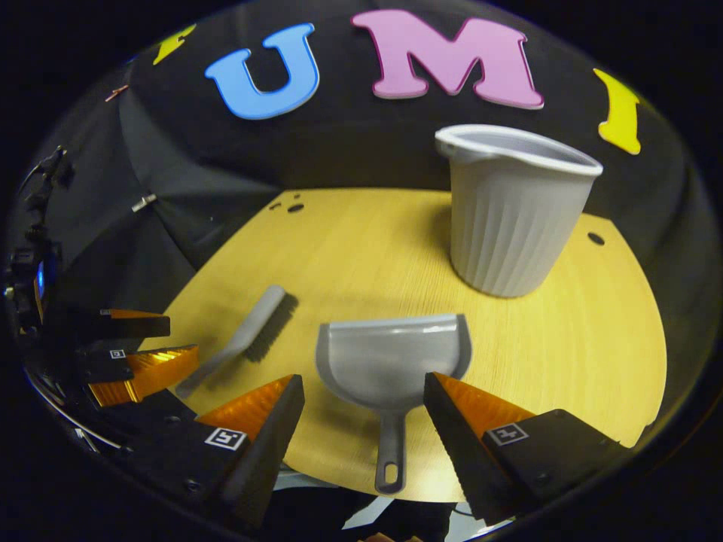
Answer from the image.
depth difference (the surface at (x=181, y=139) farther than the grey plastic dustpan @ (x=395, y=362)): 15.5 cm
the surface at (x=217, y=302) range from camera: 45.6 cm
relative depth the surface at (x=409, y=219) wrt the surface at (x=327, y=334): 20.8 cm
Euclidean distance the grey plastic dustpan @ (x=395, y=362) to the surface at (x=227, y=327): 32.2 cm
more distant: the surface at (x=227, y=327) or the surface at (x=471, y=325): The surface at (x=227, y=327)
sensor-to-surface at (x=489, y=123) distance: 36.4 cm
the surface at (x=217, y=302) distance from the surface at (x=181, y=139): 55.6 cm
